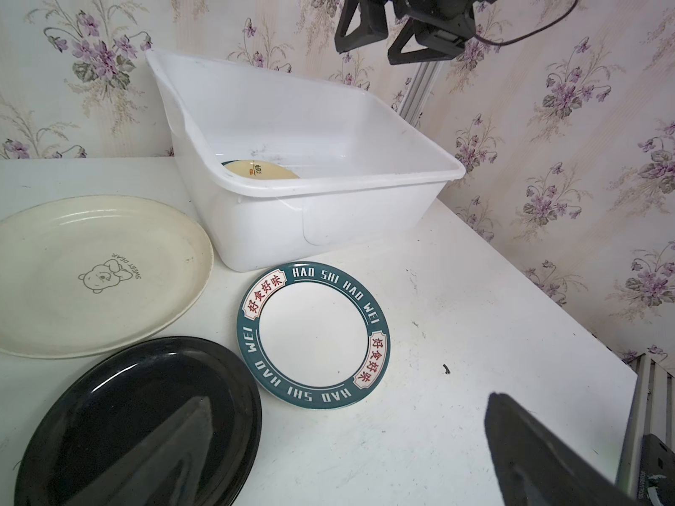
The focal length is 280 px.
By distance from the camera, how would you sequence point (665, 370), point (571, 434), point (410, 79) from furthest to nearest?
point (410, 79), point (665, 370), point (571, 434)

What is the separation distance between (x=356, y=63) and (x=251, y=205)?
1.697ft

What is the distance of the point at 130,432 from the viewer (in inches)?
9.12

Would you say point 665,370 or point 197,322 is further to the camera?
point 665,370

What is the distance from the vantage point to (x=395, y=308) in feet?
1.355

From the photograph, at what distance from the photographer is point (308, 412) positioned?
285mm

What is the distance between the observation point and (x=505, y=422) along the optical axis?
83 mm

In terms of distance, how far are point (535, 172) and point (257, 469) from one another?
723 millimetres

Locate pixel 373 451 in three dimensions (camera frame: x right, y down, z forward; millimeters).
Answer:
(36, 181, 278)

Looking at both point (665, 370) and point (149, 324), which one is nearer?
point (149, 324)

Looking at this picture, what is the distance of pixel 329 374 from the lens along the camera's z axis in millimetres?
311

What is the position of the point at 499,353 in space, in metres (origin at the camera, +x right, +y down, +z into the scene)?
(0.244, 0.141, 0.416)

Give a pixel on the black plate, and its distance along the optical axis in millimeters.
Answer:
(117, 394), 241 millimeters

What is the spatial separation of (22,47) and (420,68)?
74.3 cm

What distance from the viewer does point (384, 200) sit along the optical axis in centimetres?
39.3

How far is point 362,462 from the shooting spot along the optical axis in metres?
0.269

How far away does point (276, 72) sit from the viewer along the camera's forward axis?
1.634 ft

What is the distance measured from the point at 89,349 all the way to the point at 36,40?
0.373 meters
